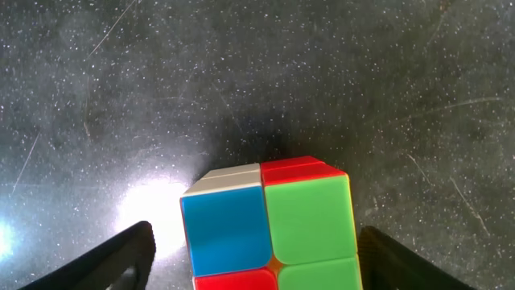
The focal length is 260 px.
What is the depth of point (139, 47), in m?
0.124
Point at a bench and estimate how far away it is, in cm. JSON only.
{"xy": [241, 80], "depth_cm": 12.4}
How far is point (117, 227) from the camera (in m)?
0.127
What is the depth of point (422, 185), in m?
0.125
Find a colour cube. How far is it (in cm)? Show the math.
Pixel: (269, 217)
Edge pixels: (187, 240), (353, 220)
Size in pixels = sqrt((353 - 187)**2 + (240 - 220)**2) = 167 px
True size ~ 4.8 cm
Depth = focal length * true size / size in pixels = 260 * 4.8 / 167 = 7.5 cm
